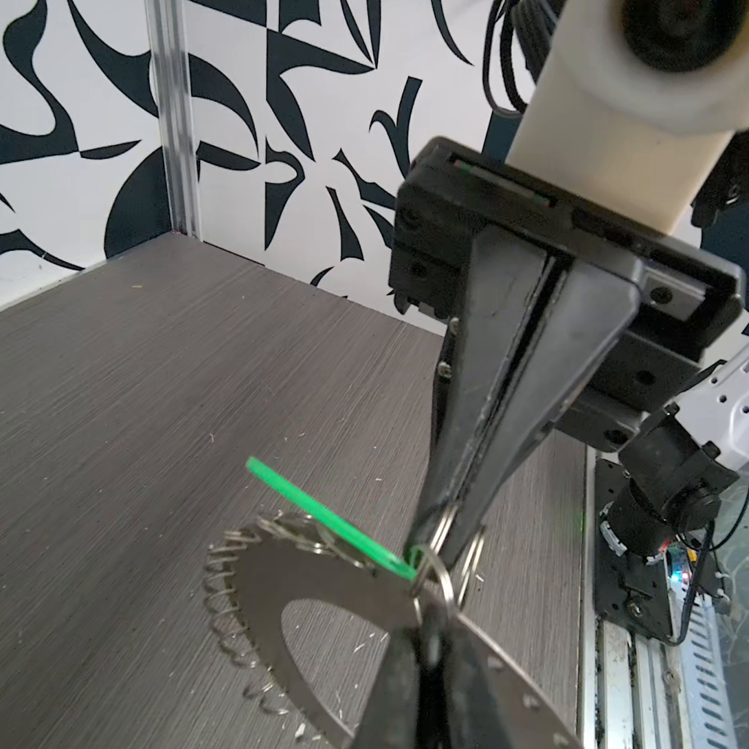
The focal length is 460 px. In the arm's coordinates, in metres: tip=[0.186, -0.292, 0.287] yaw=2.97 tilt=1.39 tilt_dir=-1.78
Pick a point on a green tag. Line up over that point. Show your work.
Green tag: pixel (366, 548)
Where the gripper would land: below the image
Offset right in the image ≈ -0.014 m
Offset up in the image ≈ 0.016 m
Image right, in the arm's axes = (cos(yaw), sin(yaw)) = (cos(2.97), sin(2.97)) = (-0.985, 0.171)
Image up, in the arm's axes = (-sin(yaw), cos(yaw)) = (-0.171, -0.985)
Move = offset right × image right + offset up × image up = -0.014 × (-0.985, 0.171) + 0.016 × (-0.171, -0.985) = (0.011, -0.018) m
Goal = tip + move = (0.186, -0.292) + (0.011, -0.018) = (0.197, -0.310) m
Length of the move = √(0.011² + (-0.018)²) = 0.021 m
Lined up before the move (within 0.02 m)? 0.021 ≥ 0.02, so no
